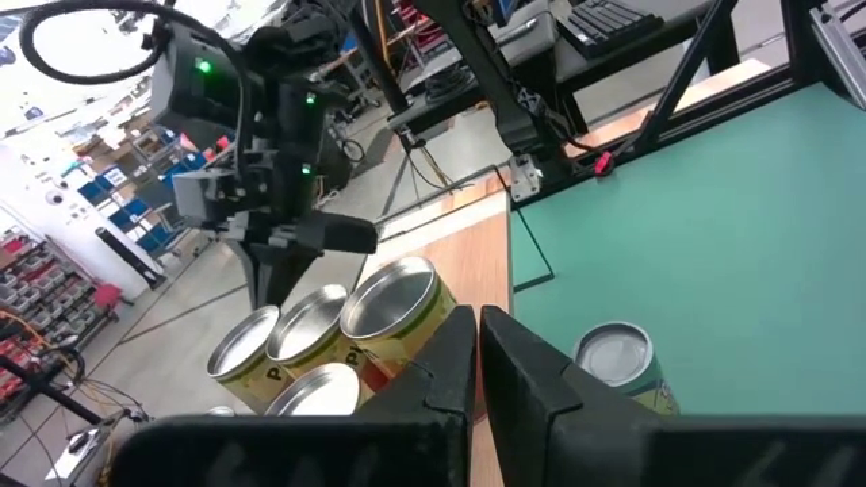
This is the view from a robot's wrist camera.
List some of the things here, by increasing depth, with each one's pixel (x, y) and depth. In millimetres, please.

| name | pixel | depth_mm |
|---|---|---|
| metal tin can | [336, 388] | 222 |
| metal tin can | [393, 314] | 249 |
| metal tin can | [309, 336] | 283 |
| metal tin can | [240, 363] | 292 |
| metal tin can | [620, 355] | 347 |
| black keyboard | [594, 27] | 1022 |
| blue storage bin | [91, 191] | 4962 |
| blue storage bin | [121, 219] | 5161 |
| blue storage bin | [137, 207] | 5211 |
| blue storage bin | [156, 237] | 5358 |

